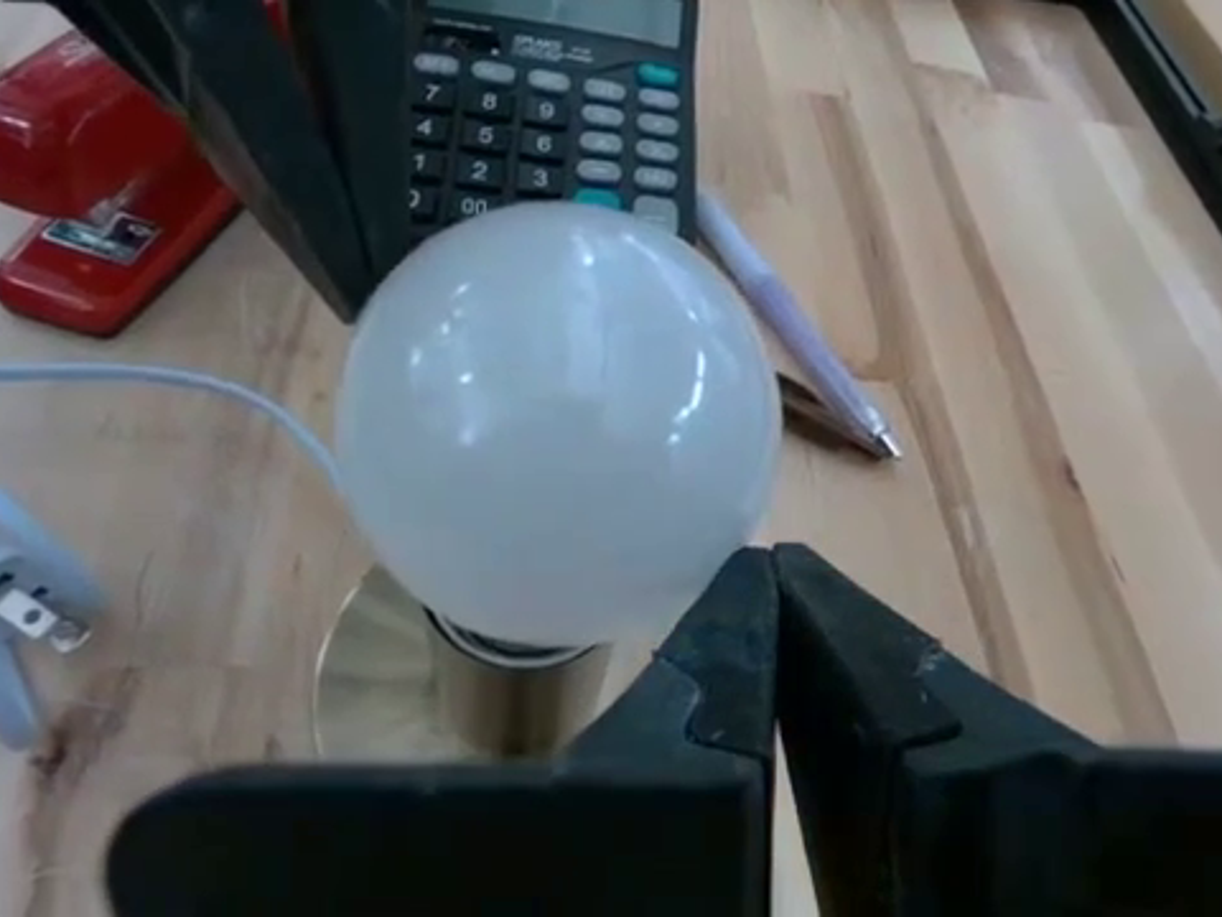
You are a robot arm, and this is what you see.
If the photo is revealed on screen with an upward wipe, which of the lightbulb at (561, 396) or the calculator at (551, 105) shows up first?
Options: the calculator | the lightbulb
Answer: the lightbulb
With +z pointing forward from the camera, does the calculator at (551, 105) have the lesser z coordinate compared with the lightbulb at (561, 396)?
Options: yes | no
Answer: no
